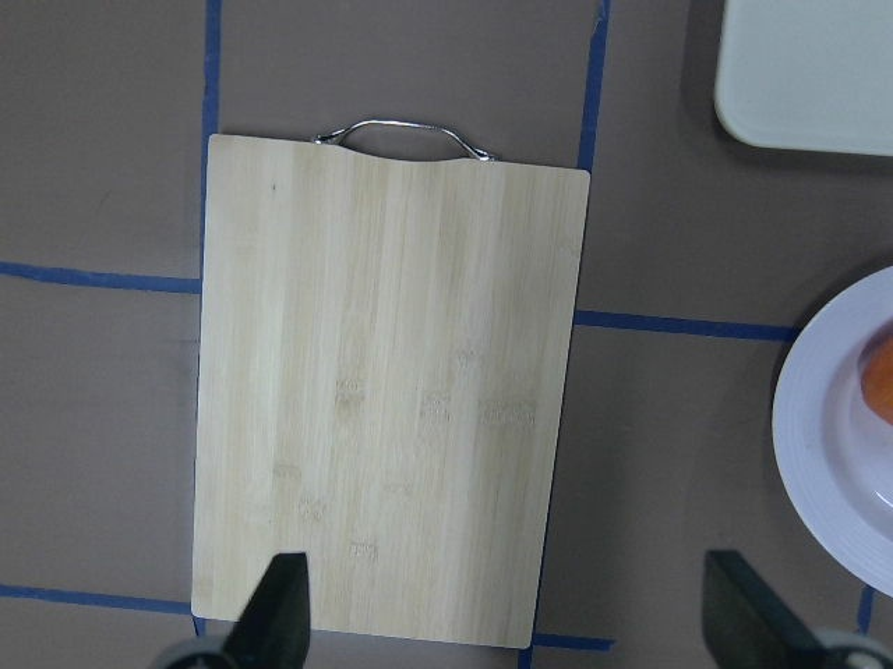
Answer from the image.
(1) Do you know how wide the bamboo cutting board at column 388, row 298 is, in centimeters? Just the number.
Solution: 24.4
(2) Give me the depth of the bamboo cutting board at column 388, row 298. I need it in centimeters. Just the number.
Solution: 42.6
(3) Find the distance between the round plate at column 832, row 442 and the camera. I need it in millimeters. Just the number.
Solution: 425
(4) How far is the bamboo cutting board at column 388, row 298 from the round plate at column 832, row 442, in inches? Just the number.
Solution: 12.1
